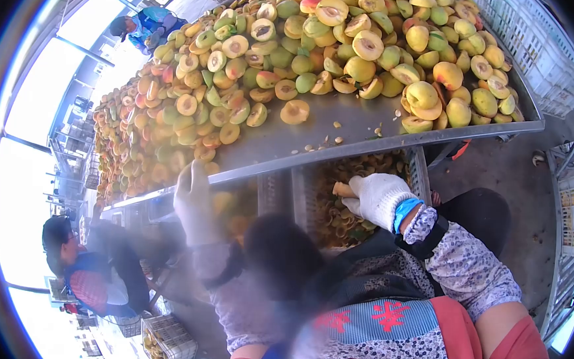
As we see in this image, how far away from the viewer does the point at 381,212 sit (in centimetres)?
27.0

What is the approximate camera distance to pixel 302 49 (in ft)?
1.248

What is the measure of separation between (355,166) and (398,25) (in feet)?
1.451

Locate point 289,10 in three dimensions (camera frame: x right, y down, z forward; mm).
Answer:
(-4, -408, 360)

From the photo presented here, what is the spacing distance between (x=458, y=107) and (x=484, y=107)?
77 millimetres

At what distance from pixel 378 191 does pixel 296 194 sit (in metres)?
0.287

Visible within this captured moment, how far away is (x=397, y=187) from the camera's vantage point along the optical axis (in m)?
0.276

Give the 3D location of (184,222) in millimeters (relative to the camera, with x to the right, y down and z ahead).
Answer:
(-158, 64, 279)

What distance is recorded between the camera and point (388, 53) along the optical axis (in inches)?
11.36

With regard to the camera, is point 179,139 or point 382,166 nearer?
point 179,139

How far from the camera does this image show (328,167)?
2.078 feet

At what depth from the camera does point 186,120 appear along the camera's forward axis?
471 millimetres

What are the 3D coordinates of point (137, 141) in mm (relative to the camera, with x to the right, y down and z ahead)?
(-542, -142, 575)

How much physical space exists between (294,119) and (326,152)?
117 mm

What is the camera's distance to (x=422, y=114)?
0.282 m

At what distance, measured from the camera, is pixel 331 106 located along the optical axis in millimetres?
429

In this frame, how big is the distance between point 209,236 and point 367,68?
15.91 inches

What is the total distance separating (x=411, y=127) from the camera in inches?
11.76

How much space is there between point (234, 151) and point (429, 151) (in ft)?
1.990
